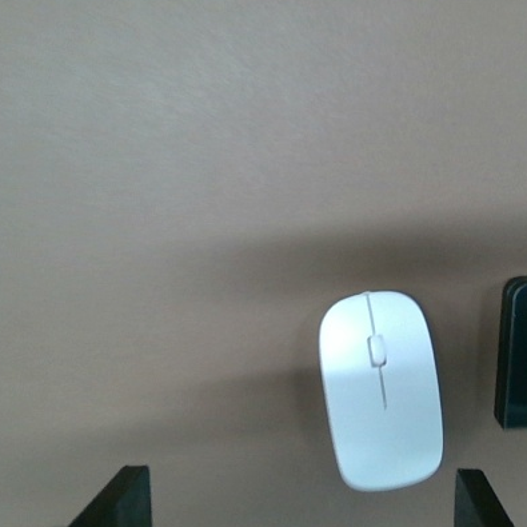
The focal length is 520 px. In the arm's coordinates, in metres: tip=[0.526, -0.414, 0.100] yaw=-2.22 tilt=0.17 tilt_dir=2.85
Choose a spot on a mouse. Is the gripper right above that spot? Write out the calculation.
Mouse: pixel (378, 362)
Going straight down, the gripper lands at: (303, 347)
Error right in the picture ≈ 0.037 m
Error up in the picture ≈ -0.002 m
Picture right, in the arm's axes = (cos(yaw), sin(yaw)) = (cos(-2.22), sin(-2.22)) = (-0.605, -0.797)
Picture up, in the arm's axes = (-sin(yaw), cos(yaw)) = (0.797, -0.605)
Move = error right × picture right + error up × picture up = 0.037 × (-0.605, -0.797) + (-0.002) × (0.797, -0.605) = (-0.024, -0.028) m
Target = tip + move = (0.526, -0.414) + (-0.024, -0.028) = (0.502, -0.442) m
Distance to move = √((-0.024)² + (-0.028)²) = 0.037 m
Lined up (within 0.02 m)? 0.037 ≥ 0.02, so no
